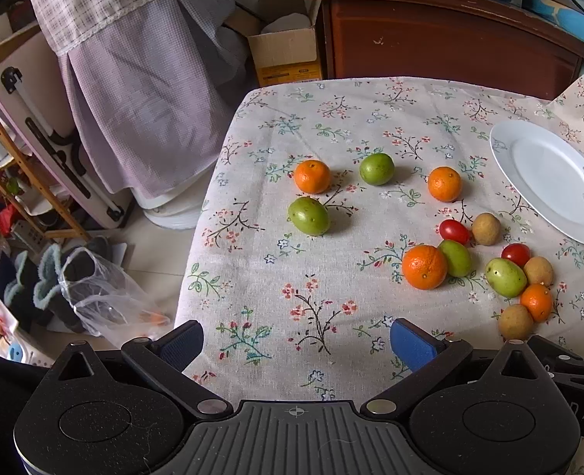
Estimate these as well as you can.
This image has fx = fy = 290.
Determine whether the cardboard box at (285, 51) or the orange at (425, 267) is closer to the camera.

The orange is nearer.

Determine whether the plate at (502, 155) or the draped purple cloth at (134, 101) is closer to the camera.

The plate is nearer.

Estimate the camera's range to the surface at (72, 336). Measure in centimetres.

Its depth is about 55.0cm.

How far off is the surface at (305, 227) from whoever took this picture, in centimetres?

Somewhere near 22.5cm.

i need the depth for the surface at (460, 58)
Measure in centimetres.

Roughly 31.6cm.

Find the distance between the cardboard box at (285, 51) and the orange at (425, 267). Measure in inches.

About 18.5in, straight-line.

